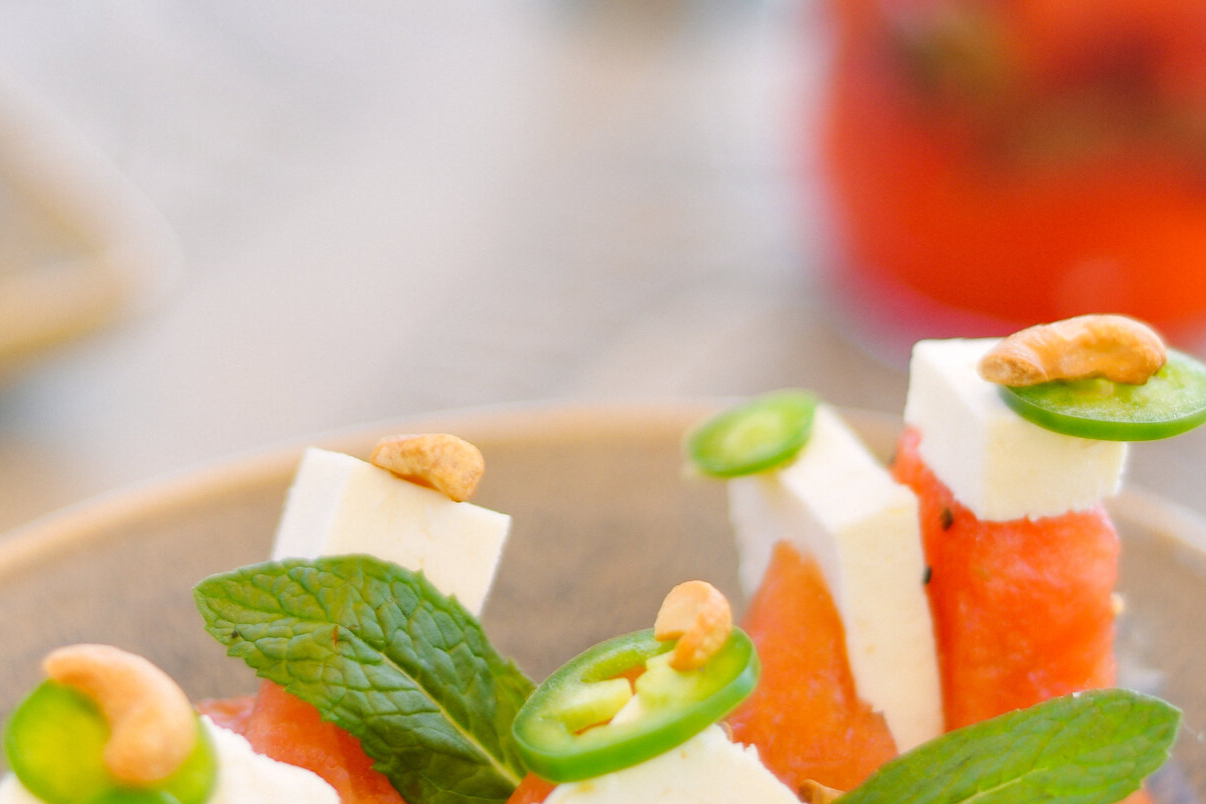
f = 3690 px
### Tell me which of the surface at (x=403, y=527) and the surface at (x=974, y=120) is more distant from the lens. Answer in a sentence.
In terms of distance to the camera, between the surface at (x=403, y=527) and the surface at (x=974, y=120) the larger belongs to the surface at (x=974, y=120).

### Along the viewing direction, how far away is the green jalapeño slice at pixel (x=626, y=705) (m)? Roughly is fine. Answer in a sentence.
Seen from the camera, the green jalapeño slice at pixel (x=626, y=705) lies at a depth of 0.33 m.

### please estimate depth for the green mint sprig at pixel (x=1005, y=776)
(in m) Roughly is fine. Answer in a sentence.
The camera sees the green mint sprig at pixel (x=1005, y=776) at a depth of 0.34 m.

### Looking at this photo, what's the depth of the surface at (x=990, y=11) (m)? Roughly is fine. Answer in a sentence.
Relative to the camera, the surface at (x=990, y=11) sits at a depth of 0.53 m.

